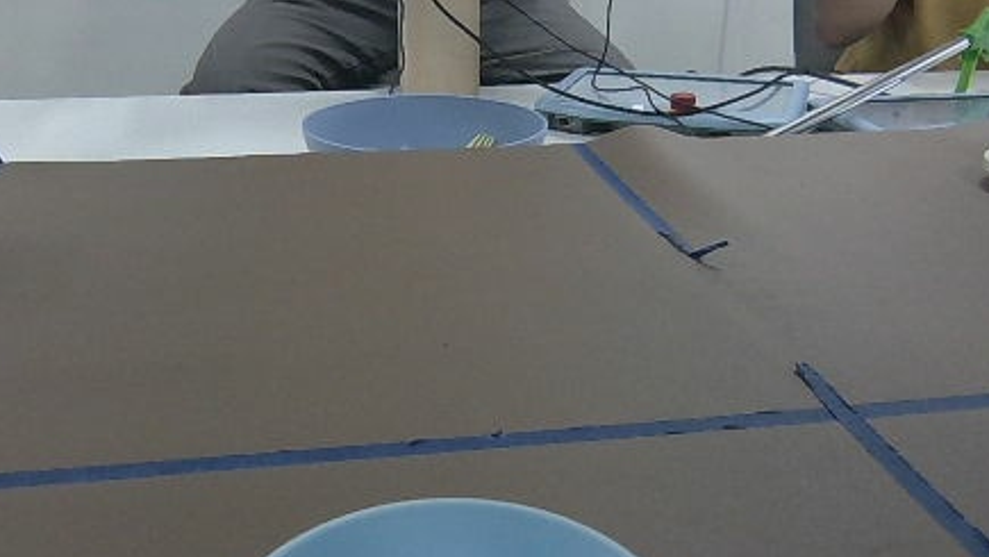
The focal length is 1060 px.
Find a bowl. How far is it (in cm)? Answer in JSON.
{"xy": [378, 123], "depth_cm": 91.6}
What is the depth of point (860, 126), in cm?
112.6
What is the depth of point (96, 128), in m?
1.21
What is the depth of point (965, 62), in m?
1.34
